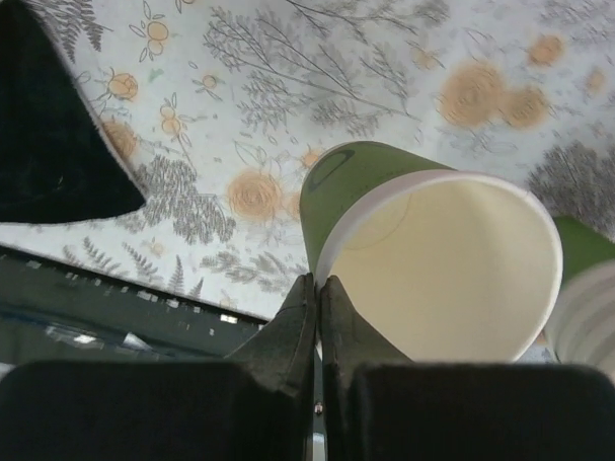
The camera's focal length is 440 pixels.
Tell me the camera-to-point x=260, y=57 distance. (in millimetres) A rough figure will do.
290 millimetres.
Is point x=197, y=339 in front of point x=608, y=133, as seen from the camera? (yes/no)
No.
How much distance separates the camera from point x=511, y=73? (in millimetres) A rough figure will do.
296 millimetres.
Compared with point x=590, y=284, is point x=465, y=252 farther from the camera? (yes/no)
No.
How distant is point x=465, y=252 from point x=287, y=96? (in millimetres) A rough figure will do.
176 millimetres.
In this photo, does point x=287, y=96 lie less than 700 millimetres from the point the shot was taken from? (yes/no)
Yes.
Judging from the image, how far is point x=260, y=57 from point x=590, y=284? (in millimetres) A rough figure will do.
249 millimetres.
